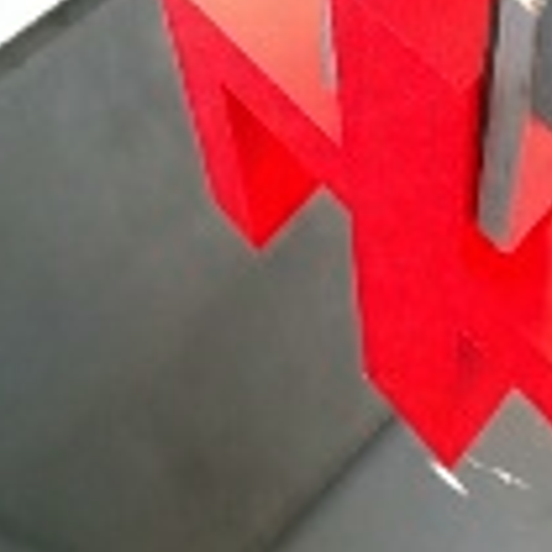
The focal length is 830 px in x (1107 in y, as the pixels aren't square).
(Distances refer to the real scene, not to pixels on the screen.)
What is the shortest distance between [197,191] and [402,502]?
15.0 cm

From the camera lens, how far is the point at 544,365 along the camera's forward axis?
14.8cm

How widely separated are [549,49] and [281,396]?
29.4 centimetres

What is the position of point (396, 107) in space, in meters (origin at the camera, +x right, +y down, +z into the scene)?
(0.022, -0.023, 0.146)

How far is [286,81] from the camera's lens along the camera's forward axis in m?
0.184

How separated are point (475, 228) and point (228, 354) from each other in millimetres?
244

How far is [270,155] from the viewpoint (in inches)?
9.42

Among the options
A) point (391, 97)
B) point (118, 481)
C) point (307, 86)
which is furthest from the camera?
point (118, 481)

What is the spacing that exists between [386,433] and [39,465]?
166 millimetres

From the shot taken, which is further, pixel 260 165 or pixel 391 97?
pixel 260 165

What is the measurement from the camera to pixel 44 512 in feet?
1.197

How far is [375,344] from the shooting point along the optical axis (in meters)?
0.214

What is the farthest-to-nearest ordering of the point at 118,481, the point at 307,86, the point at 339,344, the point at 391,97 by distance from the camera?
1. the point at 339,344
2. the point at 118,481
3. the point at 307,86
4. the point at 391,97

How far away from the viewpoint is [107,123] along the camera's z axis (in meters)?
0.373

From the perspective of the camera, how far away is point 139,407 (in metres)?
0.377

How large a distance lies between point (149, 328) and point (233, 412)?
4.9 centimetres

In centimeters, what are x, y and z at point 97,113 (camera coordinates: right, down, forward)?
(-7.6, -5.3, 37.2)

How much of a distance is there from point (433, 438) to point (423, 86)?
0.097m

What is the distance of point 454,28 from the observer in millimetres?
134

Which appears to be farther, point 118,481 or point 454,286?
point 118,481

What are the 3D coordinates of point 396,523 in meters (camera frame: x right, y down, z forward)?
(0.060, 0.091, 0.399)

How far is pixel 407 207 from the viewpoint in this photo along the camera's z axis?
0.162m
